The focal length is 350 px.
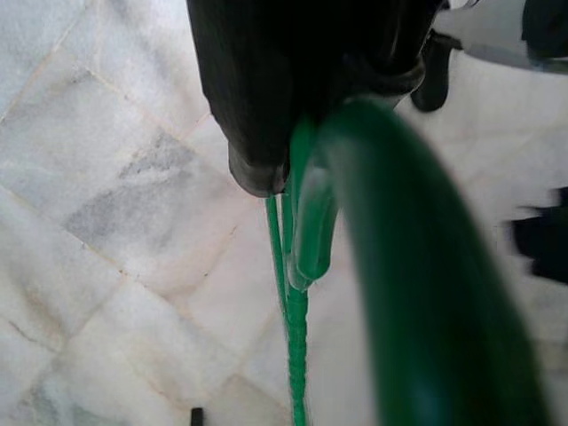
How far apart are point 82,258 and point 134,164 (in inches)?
7.51

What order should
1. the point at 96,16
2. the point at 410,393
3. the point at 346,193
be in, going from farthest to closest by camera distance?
the point at 96,16, the point at 346,193, the point at 410,393

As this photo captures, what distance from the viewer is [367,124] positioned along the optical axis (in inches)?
3.09

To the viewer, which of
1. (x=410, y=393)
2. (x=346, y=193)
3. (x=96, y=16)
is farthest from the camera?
(x=96, y=16)

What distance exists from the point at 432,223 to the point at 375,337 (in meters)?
0.023

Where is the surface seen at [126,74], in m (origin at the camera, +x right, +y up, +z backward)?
(-0.260, 0.238, -0.583)

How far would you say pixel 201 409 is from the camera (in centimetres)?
66.8

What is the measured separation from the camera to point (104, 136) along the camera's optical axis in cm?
59.2

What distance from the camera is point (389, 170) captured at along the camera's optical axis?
72 mm

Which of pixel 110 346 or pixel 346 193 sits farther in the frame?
pixel 110 346

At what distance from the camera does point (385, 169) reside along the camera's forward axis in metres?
0.073

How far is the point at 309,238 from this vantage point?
0.276ft

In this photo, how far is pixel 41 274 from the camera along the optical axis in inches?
24.33

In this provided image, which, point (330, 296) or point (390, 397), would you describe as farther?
point (330, 296)

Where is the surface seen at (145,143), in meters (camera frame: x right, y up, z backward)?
(-0.234, 0.128, -0.598)

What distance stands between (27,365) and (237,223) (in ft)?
1.510

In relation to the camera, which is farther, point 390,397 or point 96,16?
point 96,16

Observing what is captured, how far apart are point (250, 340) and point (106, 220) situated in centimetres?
33.4

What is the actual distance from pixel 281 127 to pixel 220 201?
550 millimetres

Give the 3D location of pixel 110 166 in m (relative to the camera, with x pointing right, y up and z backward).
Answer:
(-0.293, 0.089, -0.599)

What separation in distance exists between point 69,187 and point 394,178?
2.155 feet

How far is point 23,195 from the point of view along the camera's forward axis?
1.959 ft

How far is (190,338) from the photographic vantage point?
64.9 cm
